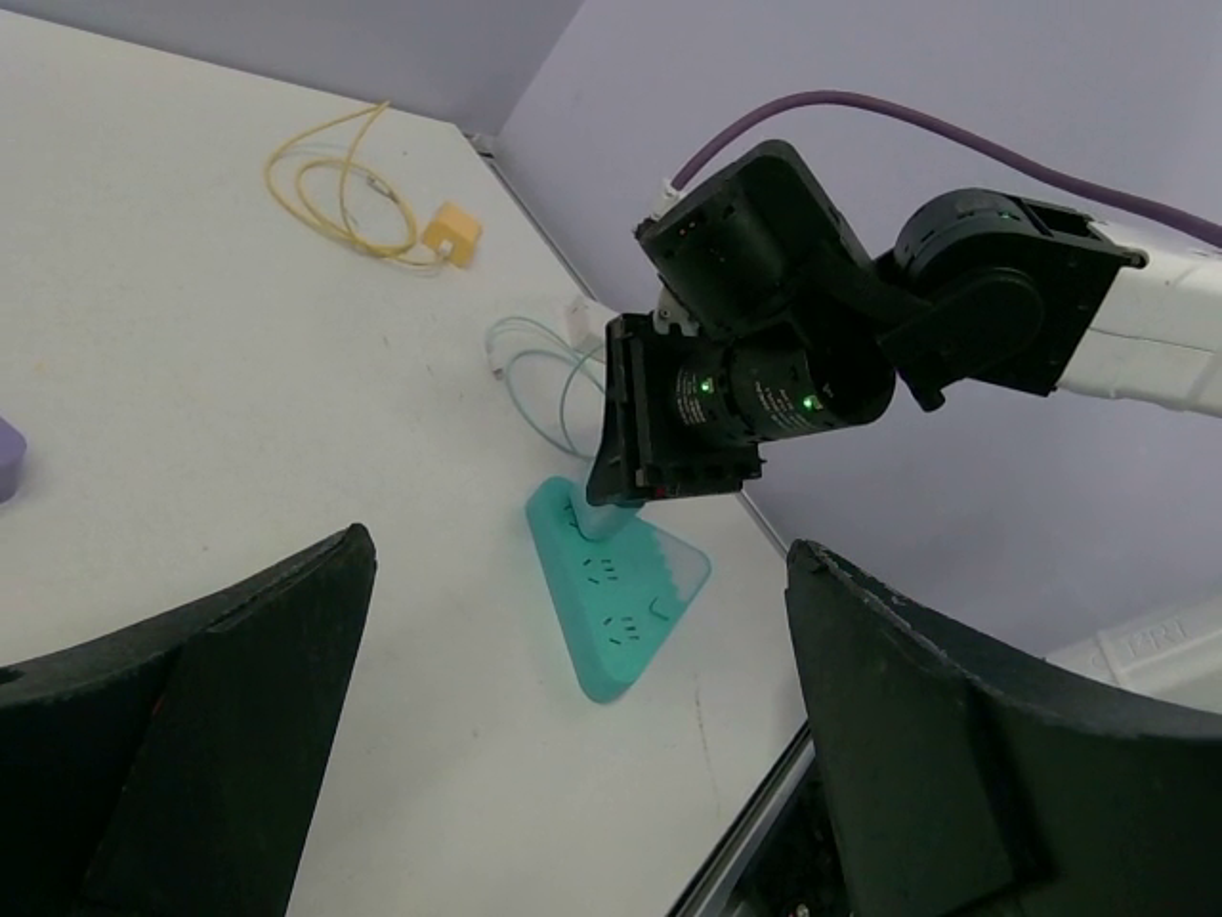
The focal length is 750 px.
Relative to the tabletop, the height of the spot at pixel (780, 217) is 0.277 metres.
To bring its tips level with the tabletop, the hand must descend 0.244 metres.
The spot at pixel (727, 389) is 0.203 metres above the tabletop.
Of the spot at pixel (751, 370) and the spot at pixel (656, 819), the spot at pixel (656, 819) is lower.
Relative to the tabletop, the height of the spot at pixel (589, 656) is 0.017 metres.
